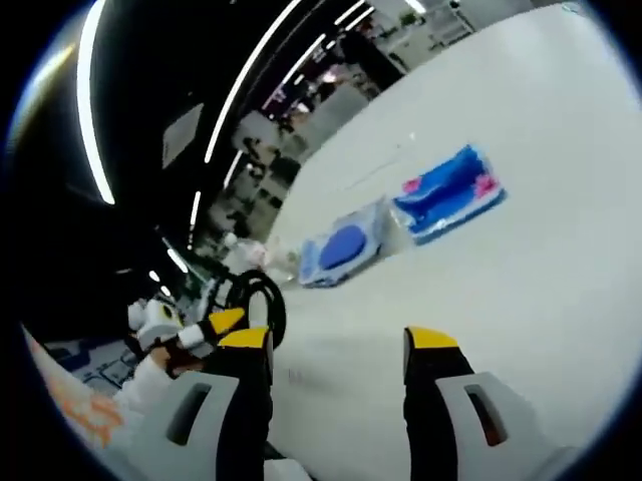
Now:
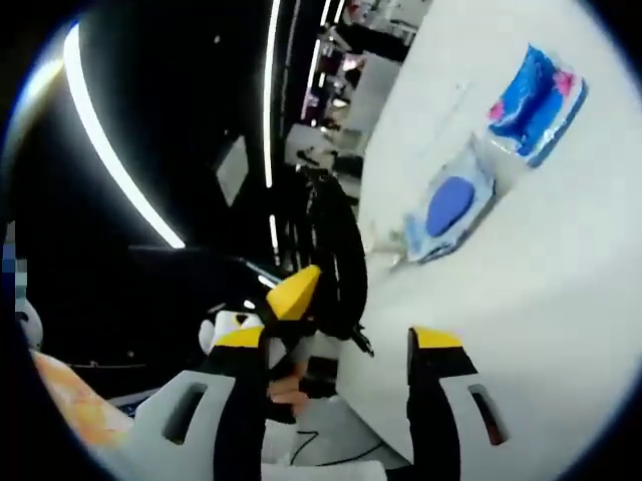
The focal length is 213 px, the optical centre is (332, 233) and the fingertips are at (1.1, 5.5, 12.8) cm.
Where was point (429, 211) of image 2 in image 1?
[326, 246]
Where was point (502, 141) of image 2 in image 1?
[399, 214]
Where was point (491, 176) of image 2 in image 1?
[378, 240]
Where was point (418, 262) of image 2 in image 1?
[305, 285]
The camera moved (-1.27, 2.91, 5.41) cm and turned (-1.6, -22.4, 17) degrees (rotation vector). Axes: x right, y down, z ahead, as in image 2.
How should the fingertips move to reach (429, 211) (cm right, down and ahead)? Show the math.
Same point in image 1: (326, 246)
Lens distortion: too large to triangulate
Depth ≈ 32.0 cm
Right of the camera ≈ 15.8 cm
Down from the camera ≈ -3.6 cm
Offset = (right, down, depth) - fingertips = (15.8, -3.6, 32.0) - (1.1, 5.5, 12.8) = (14.7, -9.1, 19.2) cm
Between the fingers? no
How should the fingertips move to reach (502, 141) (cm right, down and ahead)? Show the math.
Same point in image 1: (399, 214)
Lens distortion: too large to triangulate
Depth ≈ 15.4 cm
Right of the camera ≈ 17.8 cm
Down from the camera ≈ -9.7 cm
Offset = (right, down, depth) - fingertips = (17.8, -9.7, 15.4) - (1.1, 5.5, 12.8) = (16.7, -15.2, 2.6) cm
Between the fingers? no
